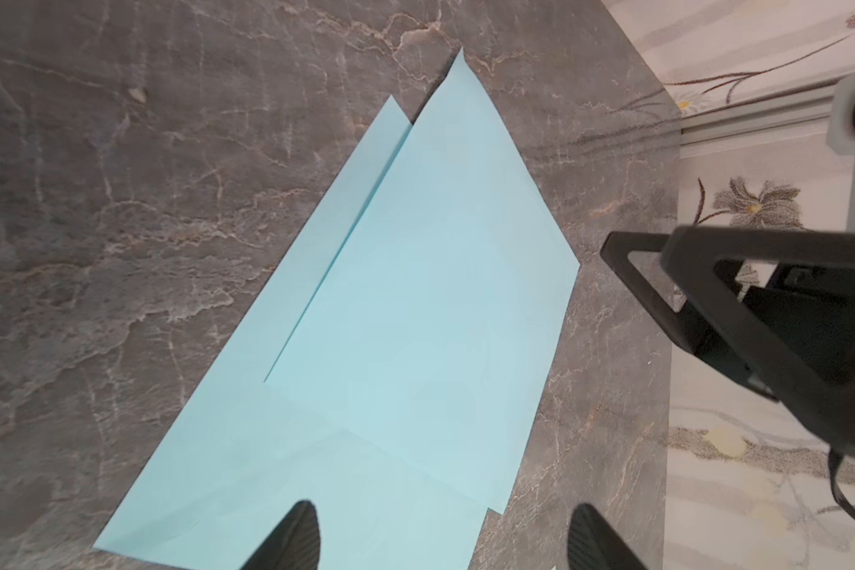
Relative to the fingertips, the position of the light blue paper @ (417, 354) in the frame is higher.
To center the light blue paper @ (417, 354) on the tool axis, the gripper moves 1.0 cm to the left and 3.4 cm down.
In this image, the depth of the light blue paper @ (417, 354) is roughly 21.2 cm.
